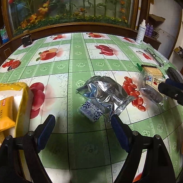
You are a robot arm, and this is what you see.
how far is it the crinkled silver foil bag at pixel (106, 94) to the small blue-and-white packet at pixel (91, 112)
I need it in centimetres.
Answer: I'd say 3.7 cm.
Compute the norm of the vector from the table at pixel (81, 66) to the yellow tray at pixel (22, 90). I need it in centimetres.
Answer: Just about 15.0 cm.
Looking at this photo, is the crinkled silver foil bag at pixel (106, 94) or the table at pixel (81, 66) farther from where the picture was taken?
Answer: It would be the table.
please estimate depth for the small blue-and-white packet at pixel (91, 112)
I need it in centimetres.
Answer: 12.6 cm.
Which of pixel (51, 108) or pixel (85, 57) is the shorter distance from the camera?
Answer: Pixel (51, 108) is closer to the camera.
